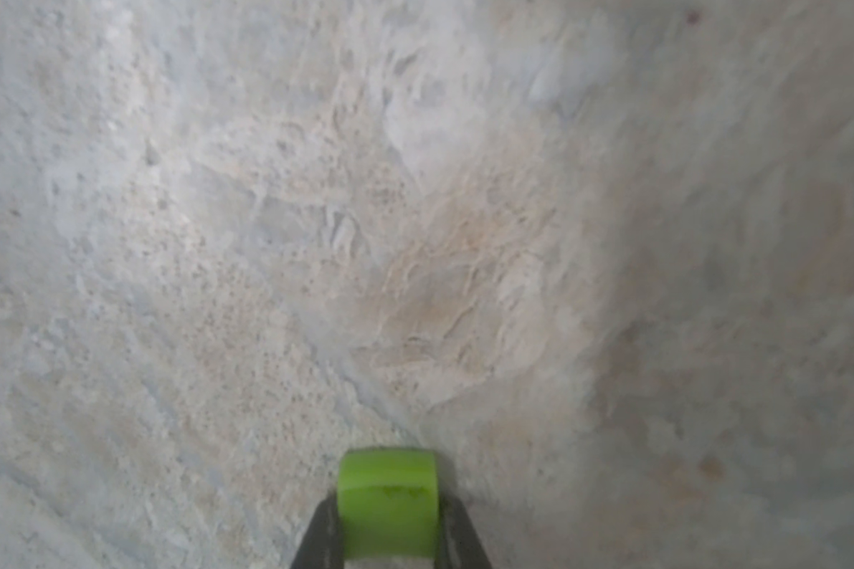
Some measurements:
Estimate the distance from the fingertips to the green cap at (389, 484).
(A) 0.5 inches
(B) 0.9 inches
A
